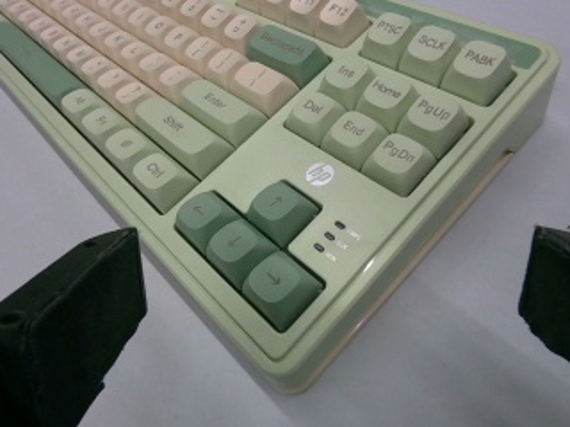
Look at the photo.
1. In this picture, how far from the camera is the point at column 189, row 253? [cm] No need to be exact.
13 cm
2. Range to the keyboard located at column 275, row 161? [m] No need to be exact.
0.14 m
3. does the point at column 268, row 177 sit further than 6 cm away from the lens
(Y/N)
Y
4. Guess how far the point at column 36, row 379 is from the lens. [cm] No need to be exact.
6 cm
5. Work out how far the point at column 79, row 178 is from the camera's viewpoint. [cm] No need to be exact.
19 cm
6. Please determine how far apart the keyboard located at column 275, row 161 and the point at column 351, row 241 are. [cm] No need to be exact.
4 cm
